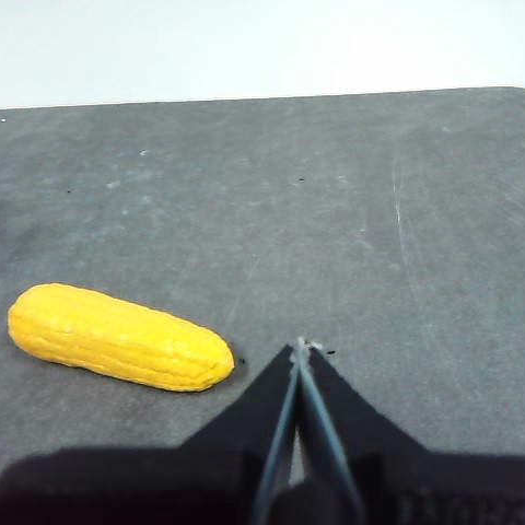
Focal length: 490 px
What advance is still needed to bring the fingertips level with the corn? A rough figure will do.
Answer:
4 inches.
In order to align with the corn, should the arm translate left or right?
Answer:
Left.
